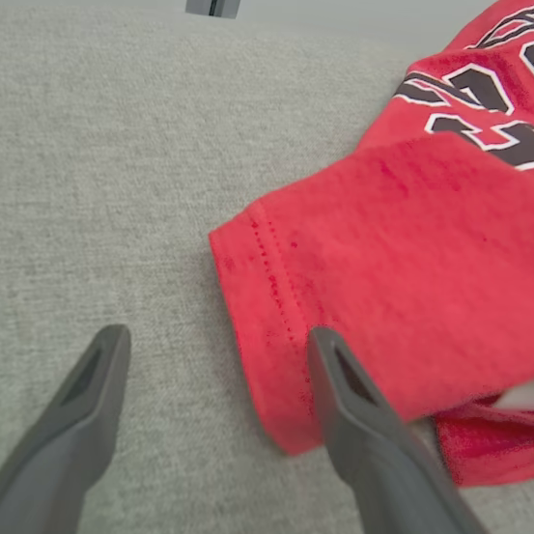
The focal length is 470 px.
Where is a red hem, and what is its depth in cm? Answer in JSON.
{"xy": [275, 362], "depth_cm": 11.4}
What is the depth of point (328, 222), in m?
0.129
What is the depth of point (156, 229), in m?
0.144
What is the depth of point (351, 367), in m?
0.090
